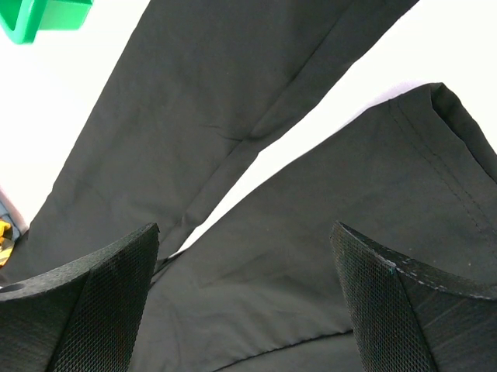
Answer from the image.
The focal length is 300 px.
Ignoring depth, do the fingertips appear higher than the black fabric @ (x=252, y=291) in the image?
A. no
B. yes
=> B
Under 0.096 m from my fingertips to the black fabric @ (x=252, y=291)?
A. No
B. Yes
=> A
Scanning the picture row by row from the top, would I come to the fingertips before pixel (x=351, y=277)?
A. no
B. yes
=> B
